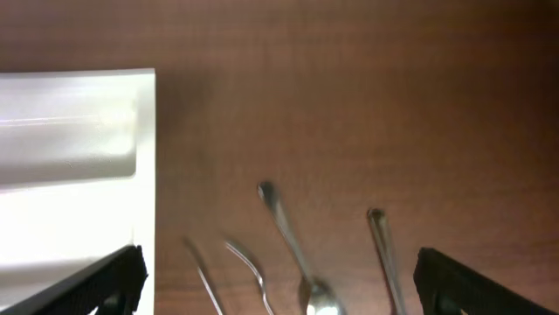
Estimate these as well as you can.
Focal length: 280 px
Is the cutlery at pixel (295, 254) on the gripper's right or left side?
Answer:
right
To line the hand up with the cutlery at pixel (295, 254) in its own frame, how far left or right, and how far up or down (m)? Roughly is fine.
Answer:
0.02 m to the right, then 0.16 m down
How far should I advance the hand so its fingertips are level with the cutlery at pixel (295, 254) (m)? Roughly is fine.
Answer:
0.17 m
